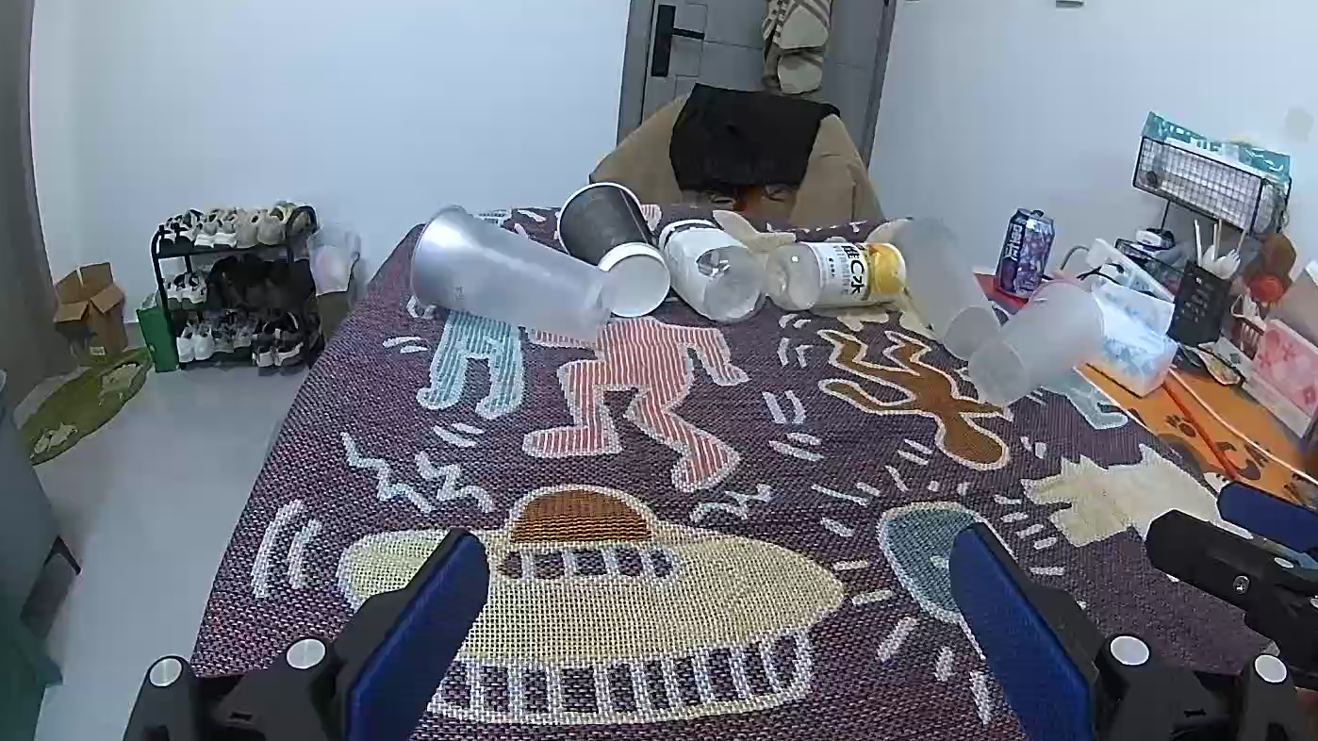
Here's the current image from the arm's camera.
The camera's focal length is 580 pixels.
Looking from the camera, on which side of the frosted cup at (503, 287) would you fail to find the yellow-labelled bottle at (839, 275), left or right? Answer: left
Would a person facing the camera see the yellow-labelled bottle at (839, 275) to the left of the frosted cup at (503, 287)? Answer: yes
